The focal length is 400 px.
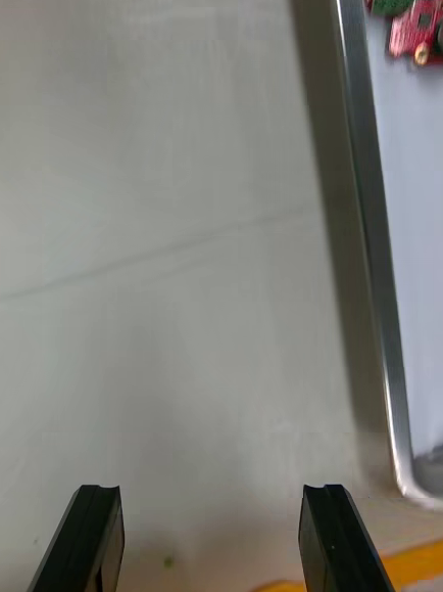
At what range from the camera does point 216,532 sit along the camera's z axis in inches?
9.41

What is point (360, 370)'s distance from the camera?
0.749 ft

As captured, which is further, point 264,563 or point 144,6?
point 264,563

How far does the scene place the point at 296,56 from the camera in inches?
7.10

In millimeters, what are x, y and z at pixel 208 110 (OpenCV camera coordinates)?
(-6, -83, 181)

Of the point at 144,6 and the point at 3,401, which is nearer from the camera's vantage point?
the point at 144,6

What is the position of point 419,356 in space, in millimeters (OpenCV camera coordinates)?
(113, 35, 232)

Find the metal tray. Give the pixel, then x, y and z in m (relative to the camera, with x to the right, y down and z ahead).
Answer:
[374,241], at (0.072, -0.026, 0.192)

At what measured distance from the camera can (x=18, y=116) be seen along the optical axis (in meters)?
0.169

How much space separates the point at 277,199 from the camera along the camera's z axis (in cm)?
19.7

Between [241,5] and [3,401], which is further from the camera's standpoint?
[3,401]

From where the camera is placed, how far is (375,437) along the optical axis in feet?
0.799

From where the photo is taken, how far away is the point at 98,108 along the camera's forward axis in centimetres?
17.3

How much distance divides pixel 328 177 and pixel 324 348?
0.295 feet

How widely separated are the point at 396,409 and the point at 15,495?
0.701 ft

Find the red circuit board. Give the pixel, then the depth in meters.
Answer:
[422,14], 0.182 meters

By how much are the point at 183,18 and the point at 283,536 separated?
0.946ft

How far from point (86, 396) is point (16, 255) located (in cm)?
7.9

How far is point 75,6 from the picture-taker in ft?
0.531
